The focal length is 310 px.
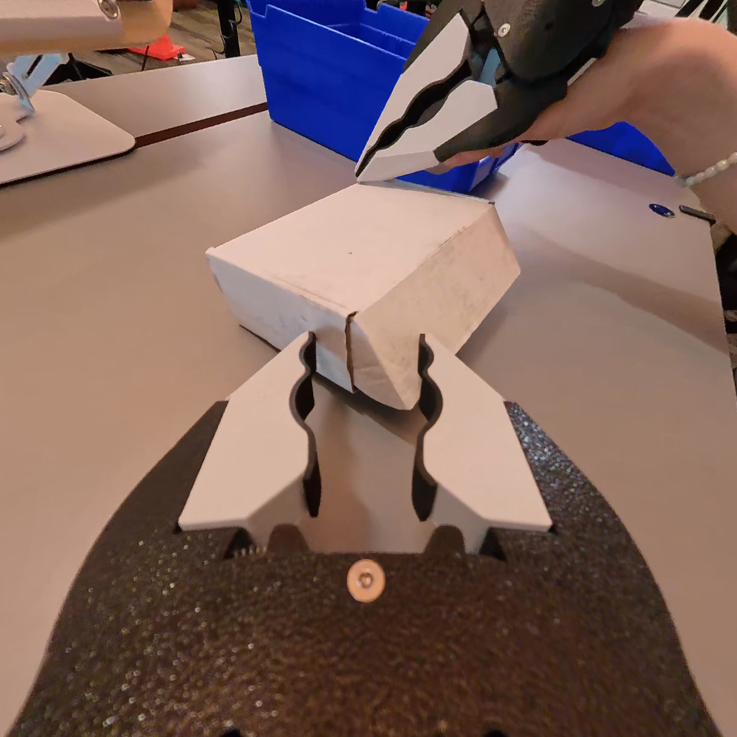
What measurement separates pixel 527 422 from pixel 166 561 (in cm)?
8.9

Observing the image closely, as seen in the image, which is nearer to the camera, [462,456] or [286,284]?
[462,456]

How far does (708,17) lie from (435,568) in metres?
3.272

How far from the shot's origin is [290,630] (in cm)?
4.5

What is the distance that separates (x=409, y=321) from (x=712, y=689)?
213 mm

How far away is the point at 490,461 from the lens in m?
0.075

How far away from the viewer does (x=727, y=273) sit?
819 mm

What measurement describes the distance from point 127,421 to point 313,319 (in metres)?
0.116

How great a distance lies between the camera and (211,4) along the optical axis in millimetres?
3483

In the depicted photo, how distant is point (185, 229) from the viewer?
25.8 cm

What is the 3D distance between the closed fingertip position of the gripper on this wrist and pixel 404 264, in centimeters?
4.2

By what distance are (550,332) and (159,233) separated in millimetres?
329

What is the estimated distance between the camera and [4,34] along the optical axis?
7.52 inches

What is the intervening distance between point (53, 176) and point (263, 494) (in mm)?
377

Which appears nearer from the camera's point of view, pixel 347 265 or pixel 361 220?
pixel 347 265

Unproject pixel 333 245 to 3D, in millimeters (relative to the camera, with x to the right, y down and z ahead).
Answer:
(-19, -68, 171)

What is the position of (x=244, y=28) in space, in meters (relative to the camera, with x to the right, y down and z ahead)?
(-1.292, -3.547, 3.227)

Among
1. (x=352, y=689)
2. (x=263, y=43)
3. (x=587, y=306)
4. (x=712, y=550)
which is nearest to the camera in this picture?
(x=352, y=689)

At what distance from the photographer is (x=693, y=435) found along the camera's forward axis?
21.6cm

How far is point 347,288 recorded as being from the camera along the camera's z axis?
0.143 meters

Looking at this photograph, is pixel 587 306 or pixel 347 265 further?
pixel 587 306

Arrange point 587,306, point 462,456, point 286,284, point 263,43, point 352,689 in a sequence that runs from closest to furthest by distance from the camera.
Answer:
point 352,689 → point 462,456 → point 286,284 → point 587,306 → point 263,43

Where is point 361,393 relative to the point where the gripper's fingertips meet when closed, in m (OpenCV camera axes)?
(-0.004, 0.030, 0.044)

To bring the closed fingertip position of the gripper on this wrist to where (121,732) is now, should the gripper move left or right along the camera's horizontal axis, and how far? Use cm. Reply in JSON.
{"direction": "left", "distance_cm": 2.9}

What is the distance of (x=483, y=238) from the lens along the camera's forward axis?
0.192 metres

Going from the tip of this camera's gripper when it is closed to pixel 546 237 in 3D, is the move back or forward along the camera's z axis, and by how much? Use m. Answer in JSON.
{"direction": "forward", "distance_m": 0.187}

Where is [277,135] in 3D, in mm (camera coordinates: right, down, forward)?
(-112, -287, 381)
